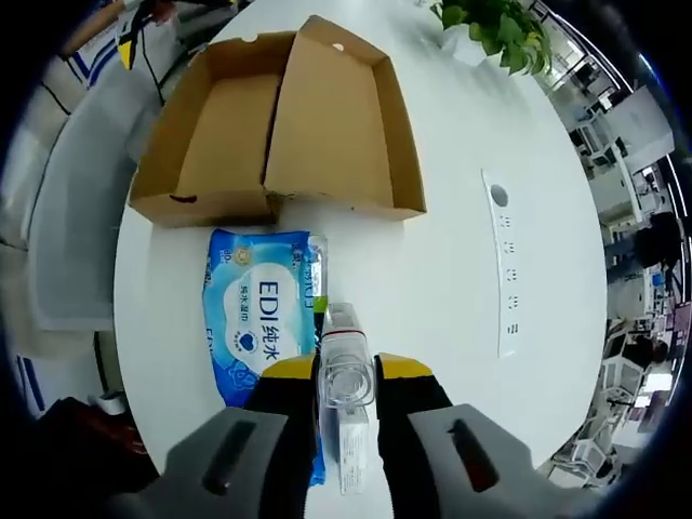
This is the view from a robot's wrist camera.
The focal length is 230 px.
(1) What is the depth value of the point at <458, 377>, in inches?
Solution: 9.5 inches
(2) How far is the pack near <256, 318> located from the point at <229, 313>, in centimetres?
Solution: 2.8 centimetres
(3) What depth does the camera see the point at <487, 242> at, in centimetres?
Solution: 28.1 centimetres
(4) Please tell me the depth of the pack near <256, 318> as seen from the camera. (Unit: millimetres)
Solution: 193 millimetres
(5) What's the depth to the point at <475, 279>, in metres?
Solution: 0.268 metres
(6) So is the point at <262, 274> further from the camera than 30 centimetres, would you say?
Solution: no
